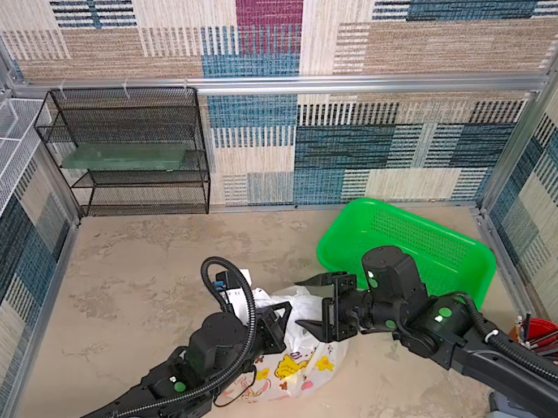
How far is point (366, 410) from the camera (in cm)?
87.4
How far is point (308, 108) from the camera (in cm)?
103.6
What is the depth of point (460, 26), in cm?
88.1
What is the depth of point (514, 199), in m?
1.145
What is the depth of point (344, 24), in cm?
87.7
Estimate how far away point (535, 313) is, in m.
1.065
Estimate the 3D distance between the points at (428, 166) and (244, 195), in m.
0.518
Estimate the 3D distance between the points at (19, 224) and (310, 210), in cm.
74.6
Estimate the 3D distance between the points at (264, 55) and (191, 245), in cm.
50.5
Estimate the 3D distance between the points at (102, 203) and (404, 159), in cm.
85.6
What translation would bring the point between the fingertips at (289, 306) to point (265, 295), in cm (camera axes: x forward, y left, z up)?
-1.5, 4.2, 2.0
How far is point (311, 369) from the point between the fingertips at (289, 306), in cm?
15.9
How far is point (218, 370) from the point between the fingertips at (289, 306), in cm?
21.3
